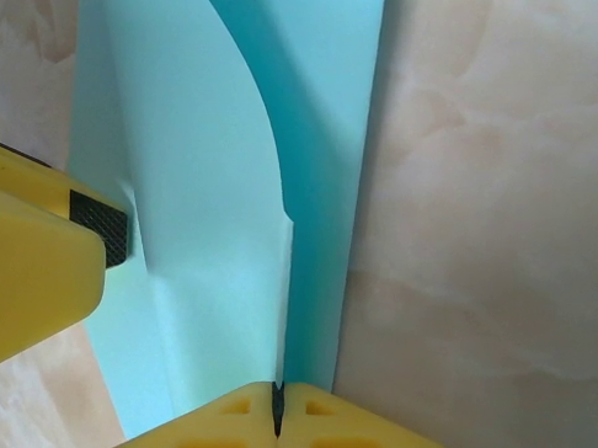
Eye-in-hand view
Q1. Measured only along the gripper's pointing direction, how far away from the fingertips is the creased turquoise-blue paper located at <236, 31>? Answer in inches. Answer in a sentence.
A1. Only counting the approach direction, the creased turquoise-blue paper located at <236, 31> is forward of the fingertip plane by 1.5 in.

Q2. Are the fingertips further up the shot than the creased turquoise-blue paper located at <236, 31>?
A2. No.

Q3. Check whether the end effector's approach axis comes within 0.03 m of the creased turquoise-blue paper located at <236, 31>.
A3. no

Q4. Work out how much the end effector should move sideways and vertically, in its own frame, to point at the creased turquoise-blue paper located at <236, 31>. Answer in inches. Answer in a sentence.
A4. The in-plane displacement from the gripper axis to the creased turquoise-blue paper located at <236, 31> amounts to 0.3 in to the left and 2.6 in up.

